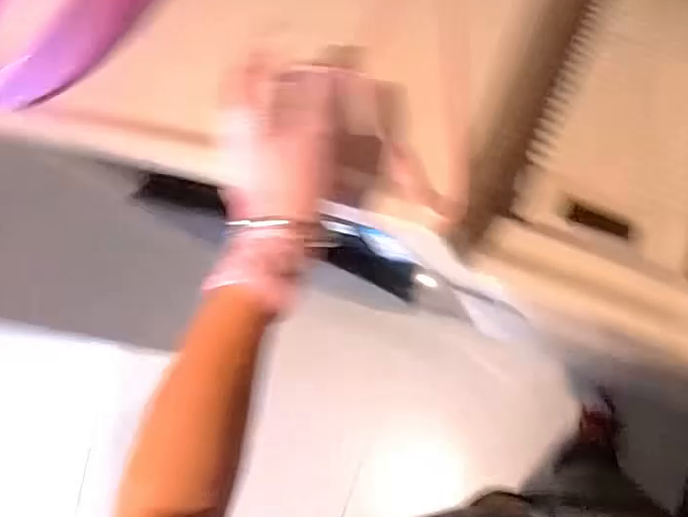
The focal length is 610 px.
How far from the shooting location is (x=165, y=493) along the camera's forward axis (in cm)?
31.2

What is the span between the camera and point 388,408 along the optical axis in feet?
4.53

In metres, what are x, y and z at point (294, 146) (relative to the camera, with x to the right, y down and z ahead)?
(-0.035, -0.077, 0.414)

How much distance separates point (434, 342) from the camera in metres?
1.40

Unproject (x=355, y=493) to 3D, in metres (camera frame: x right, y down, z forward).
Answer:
(0.018, 0.555, 1.365)

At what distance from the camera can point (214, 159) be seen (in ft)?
1.49

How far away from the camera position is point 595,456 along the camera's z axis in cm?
118.3

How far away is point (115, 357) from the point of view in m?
1.19

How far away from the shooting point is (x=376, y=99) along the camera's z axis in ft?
1.64

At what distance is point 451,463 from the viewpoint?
1.33 m

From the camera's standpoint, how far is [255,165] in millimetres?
417
